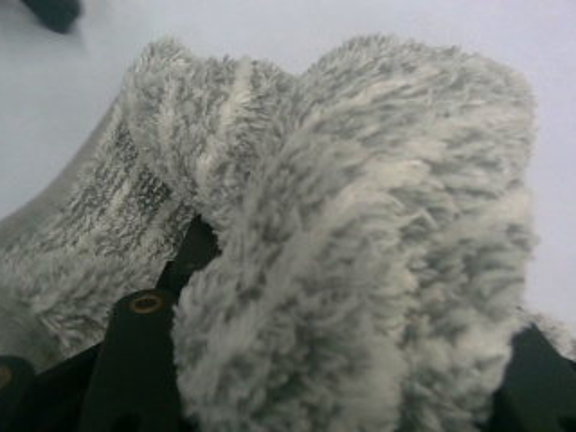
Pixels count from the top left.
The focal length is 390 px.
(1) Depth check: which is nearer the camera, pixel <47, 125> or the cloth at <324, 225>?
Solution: cloth at <324, 225>
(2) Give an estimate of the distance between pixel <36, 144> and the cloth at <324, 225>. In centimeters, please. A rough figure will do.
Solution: 13
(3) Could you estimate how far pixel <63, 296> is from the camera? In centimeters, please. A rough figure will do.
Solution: 10
